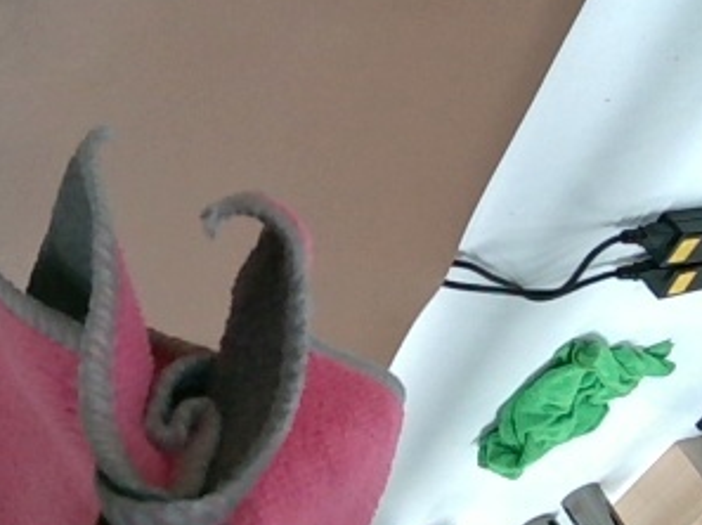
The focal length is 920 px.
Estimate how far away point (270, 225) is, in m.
0.18
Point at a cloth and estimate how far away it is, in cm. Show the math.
Location: (561, 403)
Edge pixels: (481, 460), (634, 345)
Apparent span = sqrt((634 - 481)^2 + (460 - 345)^2) = 191 px
True span: about 20.4 cm
Depth = focal length * true span / apparent span = 920 * 20.4 / 191 = 98.3 cm
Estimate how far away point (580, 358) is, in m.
0.93
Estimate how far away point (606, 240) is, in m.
0.80
